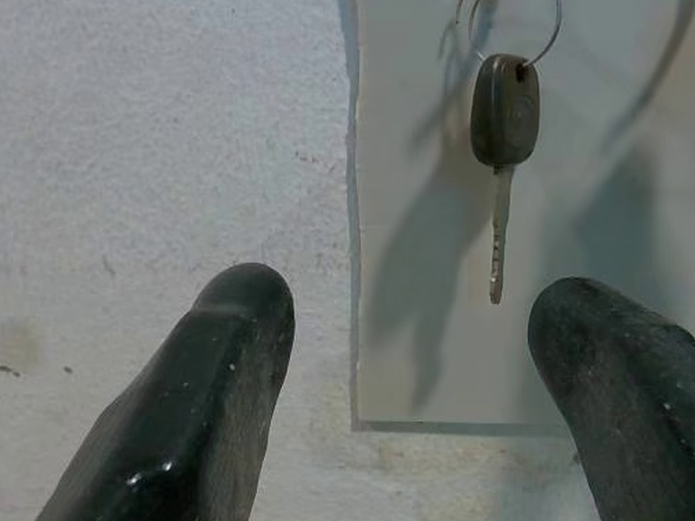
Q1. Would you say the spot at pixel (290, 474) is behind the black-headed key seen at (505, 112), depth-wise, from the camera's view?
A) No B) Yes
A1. B)

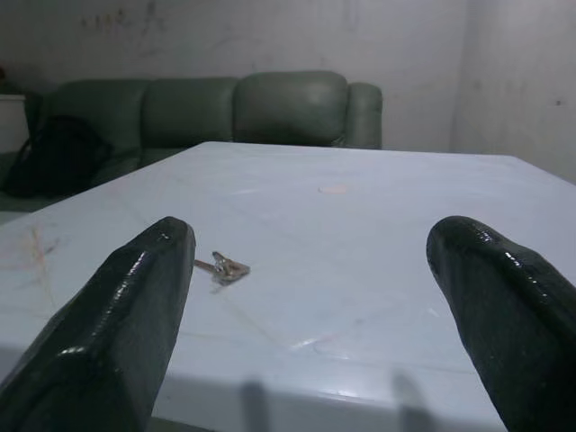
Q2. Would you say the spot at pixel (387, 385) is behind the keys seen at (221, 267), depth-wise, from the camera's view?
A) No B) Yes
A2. A)

